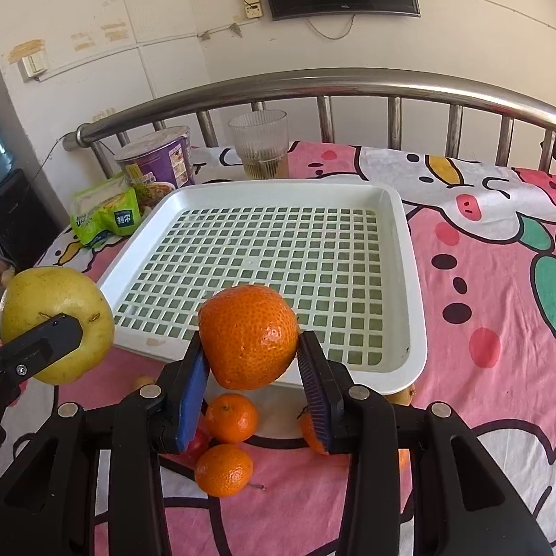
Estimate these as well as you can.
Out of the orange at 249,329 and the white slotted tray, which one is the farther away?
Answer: the white slotted tray
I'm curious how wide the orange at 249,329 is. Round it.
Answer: 4 centimeters
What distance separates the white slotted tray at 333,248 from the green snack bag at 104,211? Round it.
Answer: 32 centimeters
